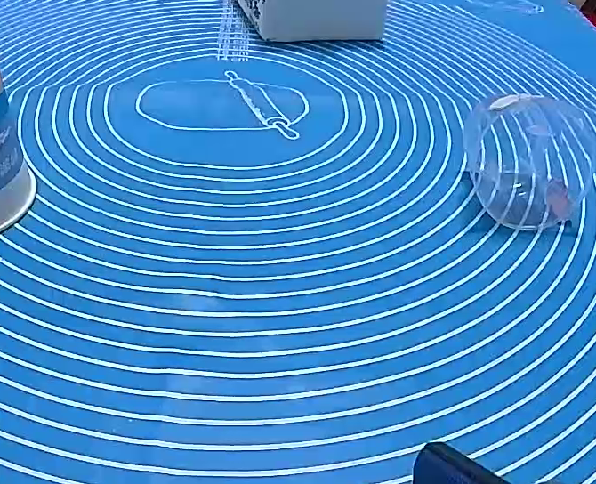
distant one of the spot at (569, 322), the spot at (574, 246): spot at (574, 246)
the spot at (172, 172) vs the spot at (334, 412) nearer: spot at (334, 412)
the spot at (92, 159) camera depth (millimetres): 308
